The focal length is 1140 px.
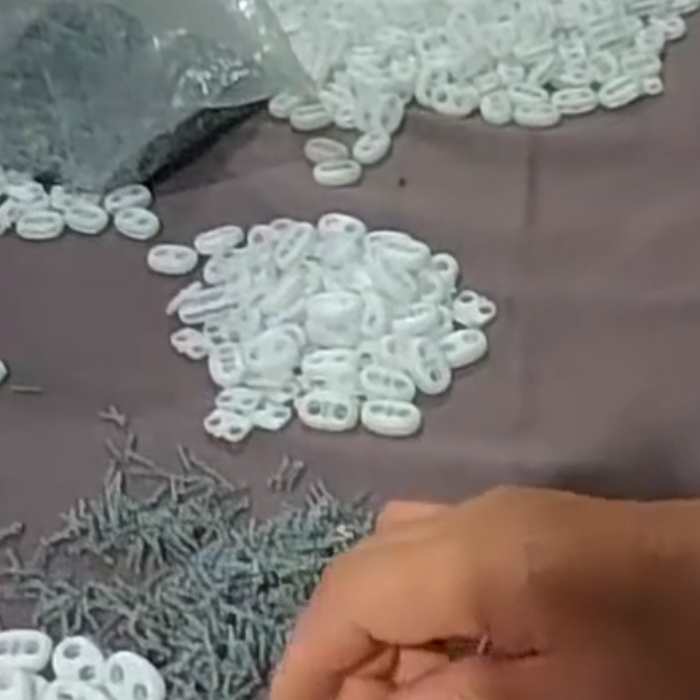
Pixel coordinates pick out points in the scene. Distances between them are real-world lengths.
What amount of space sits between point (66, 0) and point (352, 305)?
0.168m

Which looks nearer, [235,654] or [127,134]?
[235,654]

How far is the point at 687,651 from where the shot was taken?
0.279m

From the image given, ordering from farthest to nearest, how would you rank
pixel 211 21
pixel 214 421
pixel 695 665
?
pixel 211 21, pixel 214 421, pixel 695 665

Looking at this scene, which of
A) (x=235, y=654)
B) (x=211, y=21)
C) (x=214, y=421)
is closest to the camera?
(x=235, y=654)

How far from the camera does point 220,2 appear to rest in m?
0.482

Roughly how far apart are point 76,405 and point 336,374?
0.102 meters

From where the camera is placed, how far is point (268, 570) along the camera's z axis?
367 millimetres

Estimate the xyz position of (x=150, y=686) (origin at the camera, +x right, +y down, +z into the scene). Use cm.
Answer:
(-6.0, 10.1, 34.0)

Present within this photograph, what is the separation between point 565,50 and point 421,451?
26.6 cm

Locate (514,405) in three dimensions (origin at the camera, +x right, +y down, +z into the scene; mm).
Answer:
(61, 21, 429)

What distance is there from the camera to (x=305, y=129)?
0.565m

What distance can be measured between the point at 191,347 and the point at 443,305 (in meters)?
0.102

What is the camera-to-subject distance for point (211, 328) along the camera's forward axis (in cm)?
46.1

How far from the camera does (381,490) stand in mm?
400

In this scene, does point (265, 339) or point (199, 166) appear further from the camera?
point (199, 166)

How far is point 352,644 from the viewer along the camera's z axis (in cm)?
28.4

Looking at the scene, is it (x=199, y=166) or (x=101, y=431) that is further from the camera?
(x=199, y=166)

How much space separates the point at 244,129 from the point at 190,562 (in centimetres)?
25.8

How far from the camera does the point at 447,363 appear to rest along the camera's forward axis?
439mm

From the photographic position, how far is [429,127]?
0.556 meters

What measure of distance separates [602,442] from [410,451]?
68mm

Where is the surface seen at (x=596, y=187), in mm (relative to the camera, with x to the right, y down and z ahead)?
(110, -73, 517)
